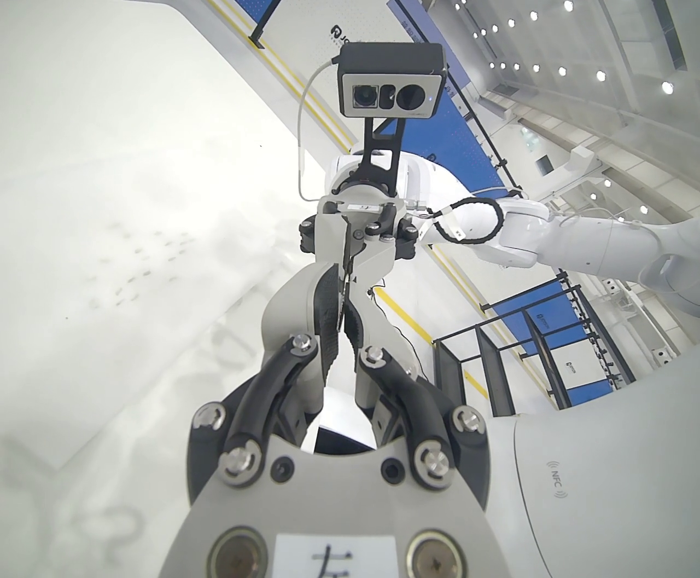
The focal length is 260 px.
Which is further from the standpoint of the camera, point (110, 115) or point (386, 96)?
point (110, 115)

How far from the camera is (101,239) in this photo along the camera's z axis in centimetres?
22.3

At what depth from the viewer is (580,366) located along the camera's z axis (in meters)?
4.096

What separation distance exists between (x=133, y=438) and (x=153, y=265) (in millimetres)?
151

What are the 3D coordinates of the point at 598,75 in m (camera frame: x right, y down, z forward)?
(4.372, -3.609, 3.858)

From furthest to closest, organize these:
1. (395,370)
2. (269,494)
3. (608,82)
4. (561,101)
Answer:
(561,101) > (608,82) > (395,370) > (269,494)

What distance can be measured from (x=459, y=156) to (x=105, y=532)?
3.296 metres

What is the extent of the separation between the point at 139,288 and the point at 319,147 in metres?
2.646

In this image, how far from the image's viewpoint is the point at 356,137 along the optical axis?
2.846 metres

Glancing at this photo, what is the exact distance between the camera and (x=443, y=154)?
271.0 centimetres

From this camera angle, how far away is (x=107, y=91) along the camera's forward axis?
0.282 m

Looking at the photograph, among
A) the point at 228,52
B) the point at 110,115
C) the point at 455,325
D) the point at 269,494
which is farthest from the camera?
the point at 455,325

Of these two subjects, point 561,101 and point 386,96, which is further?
point 561,101

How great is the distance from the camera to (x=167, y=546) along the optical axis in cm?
17.4

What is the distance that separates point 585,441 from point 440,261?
3.808m

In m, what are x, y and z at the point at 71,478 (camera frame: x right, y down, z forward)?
(-0.175, 0.123, 0.152)

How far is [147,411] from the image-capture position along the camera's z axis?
20.1cm

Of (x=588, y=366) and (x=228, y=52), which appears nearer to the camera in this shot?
(x=228, y=52)

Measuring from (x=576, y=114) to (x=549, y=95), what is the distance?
0.966m

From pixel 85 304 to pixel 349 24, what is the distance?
3006 mm

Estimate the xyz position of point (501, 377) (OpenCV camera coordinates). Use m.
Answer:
(1.238, 0.675, 1.966)

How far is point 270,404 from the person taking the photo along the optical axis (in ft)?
0.228

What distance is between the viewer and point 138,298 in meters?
0.227
